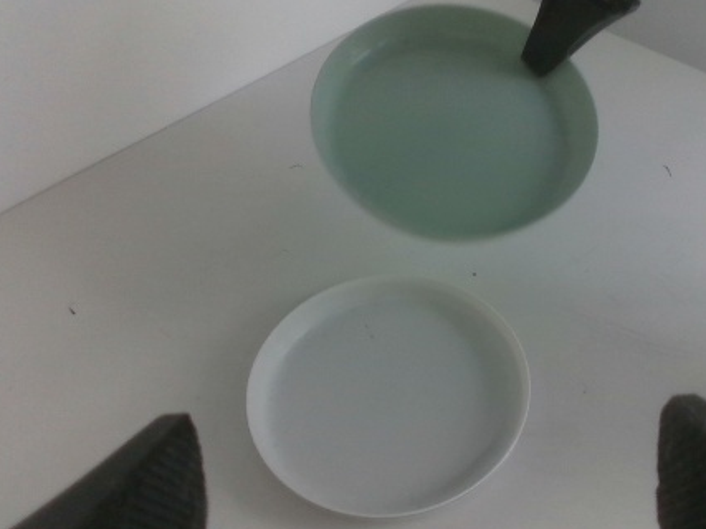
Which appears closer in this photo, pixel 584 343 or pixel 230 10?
pixel 584 343

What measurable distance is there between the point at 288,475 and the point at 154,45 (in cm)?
39.7

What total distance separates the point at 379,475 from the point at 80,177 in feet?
1.363

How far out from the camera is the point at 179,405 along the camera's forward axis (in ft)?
1.736

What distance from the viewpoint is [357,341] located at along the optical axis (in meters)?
0.556

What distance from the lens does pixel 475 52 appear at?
49.3 centimetres

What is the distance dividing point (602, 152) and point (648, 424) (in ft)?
0.991

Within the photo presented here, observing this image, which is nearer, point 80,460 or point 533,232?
point 80,460

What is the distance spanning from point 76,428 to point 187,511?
0.448m

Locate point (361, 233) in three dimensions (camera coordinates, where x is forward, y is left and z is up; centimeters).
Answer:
(64.0, -0.7, 2.6)

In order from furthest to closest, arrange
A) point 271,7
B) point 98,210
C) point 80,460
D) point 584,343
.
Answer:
1. point 271,7
2. point 98,210
3. point 584,343
4. point 80,460

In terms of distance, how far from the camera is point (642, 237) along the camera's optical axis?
2.007ft

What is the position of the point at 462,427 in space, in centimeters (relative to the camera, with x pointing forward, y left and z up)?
(49.4, -7.3, -10.9)

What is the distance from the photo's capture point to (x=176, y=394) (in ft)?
1.759

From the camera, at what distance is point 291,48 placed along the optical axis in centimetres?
77.8

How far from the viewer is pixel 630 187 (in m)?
0.656

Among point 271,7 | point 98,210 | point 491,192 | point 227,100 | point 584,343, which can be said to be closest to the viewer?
point 491,192

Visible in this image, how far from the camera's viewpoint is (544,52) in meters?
0.469

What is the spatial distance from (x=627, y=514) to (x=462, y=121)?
26.5cm

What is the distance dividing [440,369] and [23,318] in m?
0.321

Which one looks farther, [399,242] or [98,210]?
[98,210]

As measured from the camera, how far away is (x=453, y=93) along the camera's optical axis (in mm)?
481

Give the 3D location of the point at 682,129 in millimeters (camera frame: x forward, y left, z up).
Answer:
(712, -322, 132)
